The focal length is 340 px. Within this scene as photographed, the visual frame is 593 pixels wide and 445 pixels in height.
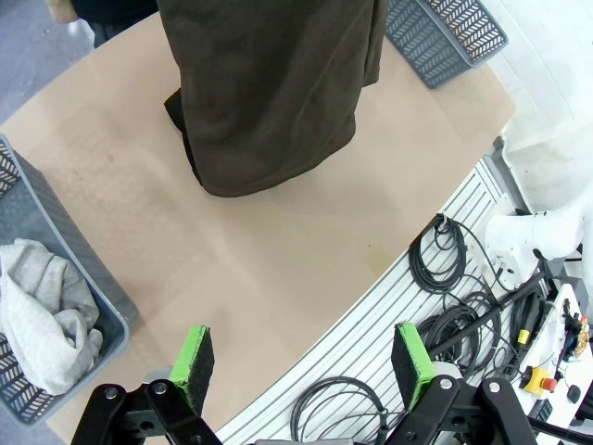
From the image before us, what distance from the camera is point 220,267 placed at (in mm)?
461

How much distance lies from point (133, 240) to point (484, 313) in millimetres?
813

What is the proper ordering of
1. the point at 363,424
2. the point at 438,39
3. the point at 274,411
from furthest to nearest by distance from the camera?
1. the point at 363,424
2. the point at 274,411
3. the point at 438,39

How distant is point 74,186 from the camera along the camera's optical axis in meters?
0.410

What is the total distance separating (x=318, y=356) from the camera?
635 mm

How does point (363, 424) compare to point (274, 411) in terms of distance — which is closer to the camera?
point (274, 411)

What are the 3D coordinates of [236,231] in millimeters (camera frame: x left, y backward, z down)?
(83, -473, 12)

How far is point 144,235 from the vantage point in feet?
1.427

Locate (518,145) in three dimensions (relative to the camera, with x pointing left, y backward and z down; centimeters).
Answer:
(-133.4, -164.9, -46.5)

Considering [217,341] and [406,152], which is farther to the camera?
[406,152]

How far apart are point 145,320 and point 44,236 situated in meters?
0.193

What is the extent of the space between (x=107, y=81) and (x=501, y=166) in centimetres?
209.5

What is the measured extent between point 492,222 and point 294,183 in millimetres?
590

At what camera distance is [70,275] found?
340mm

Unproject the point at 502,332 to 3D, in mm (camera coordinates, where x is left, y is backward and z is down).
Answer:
(-590, -787, 310)

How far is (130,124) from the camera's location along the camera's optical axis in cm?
44.1

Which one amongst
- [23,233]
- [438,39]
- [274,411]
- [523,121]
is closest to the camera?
[23,233]

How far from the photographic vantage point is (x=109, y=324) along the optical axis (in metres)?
0.403

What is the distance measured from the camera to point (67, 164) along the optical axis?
1.341ft

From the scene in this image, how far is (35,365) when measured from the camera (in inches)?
9.87

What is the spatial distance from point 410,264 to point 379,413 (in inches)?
13.69

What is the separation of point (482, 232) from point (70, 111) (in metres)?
0.934
